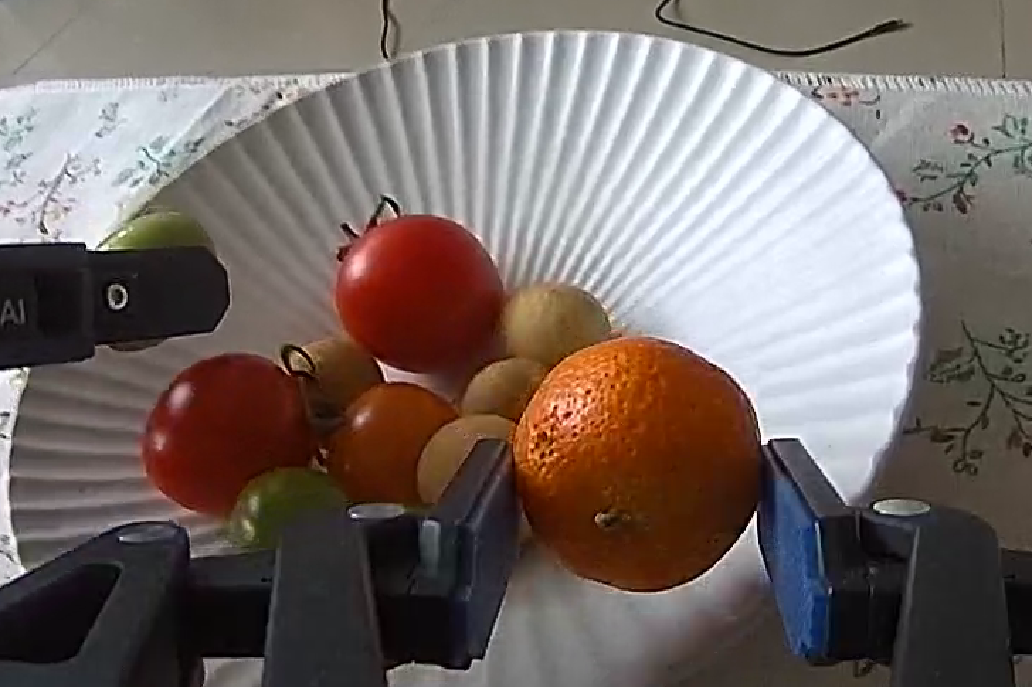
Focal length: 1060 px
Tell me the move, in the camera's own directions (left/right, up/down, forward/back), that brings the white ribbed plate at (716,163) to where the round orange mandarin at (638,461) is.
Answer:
0.020m left; 0.044m down; 0.136m back
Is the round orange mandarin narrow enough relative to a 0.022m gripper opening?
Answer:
No
